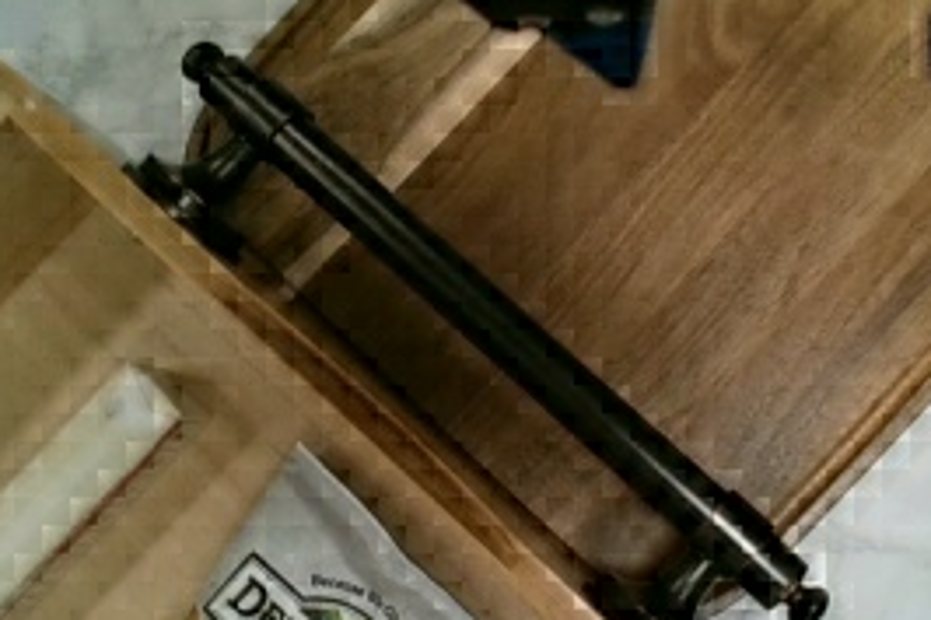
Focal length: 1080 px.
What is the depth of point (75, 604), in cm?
43.2
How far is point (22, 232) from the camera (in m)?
0.422
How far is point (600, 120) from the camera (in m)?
0.461
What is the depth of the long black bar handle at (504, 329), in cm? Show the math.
Real size ≈ 29.4 cm
Edge pixels: (195, 50), (813, 609)
Size in the image = √((813 − 195)² + (609 − 50)²) = 833 px
Depth = focal length × real size ÷ size in the image = 1080 × 29.4 ÷ 833 = 38.1 cm
